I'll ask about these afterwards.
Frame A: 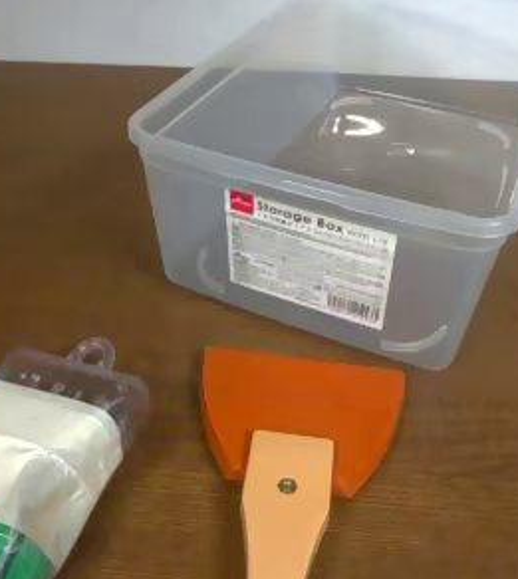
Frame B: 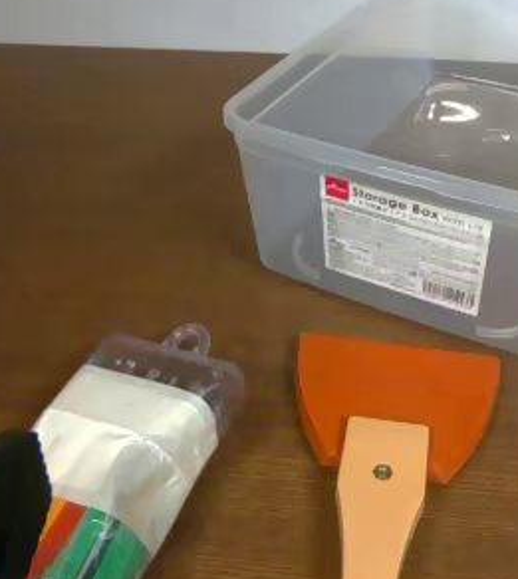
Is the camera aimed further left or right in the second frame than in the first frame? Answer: left
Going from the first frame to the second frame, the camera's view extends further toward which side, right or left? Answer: left
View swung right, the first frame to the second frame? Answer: no
